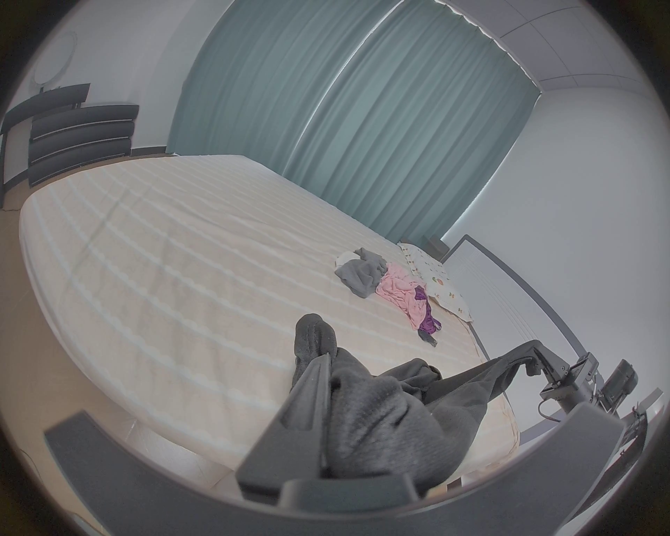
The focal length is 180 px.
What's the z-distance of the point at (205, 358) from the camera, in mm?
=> About 224 mm.
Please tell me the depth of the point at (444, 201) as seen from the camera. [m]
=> 1.540 m or so.
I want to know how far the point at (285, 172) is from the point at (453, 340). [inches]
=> 70.2 in or so.
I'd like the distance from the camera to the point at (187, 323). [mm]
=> That's 244 mm.
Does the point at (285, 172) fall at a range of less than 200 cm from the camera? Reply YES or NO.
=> YES
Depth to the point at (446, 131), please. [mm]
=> Approximately 1189 mm.
